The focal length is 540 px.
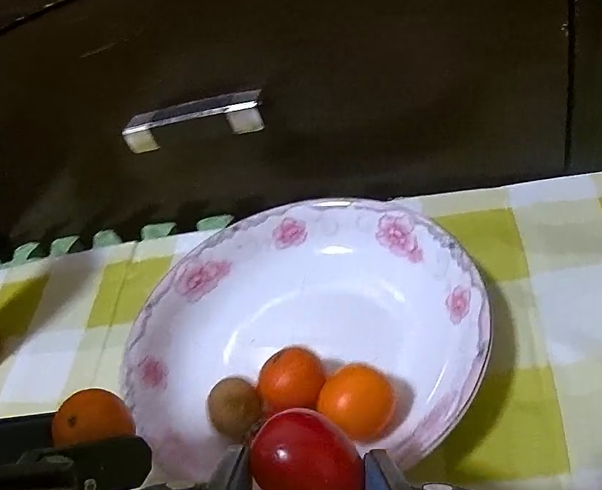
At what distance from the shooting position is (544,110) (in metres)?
0.292

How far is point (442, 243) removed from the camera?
26.9cm

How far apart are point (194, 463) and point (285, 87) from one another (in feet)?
0.701

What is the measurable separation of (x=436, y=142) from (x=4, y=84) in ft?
0.963

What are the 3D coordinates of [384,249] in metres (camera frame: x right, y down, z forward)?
(0.046, 0.002, 0.296)

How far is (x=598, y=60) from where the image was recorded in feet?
0.863

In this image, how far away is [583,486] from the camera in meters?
0.187

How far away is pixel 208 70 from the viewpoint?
313mm

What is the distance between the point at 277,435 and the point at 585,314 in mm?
192

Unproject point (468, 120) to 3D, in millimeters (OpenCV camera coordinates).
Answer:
(99, -77, 308)

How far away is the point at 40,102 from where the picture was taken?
340 mm

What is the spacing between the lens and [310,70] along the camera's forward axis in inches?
11.98

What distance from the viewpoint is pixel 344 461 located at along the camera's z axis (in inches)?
5.04

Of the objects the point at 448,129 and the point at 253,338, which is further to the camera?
the point at 448,129

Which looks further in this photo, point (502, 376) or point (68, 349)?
point (68, 349)

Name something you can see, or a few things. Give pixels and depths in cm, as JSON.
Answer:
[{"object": "bowl", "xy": [474, 296], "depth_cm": 23.9}]

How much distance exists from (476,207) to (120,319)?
0.235 m

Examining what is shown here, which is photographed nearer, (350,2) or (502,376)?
(502,376)
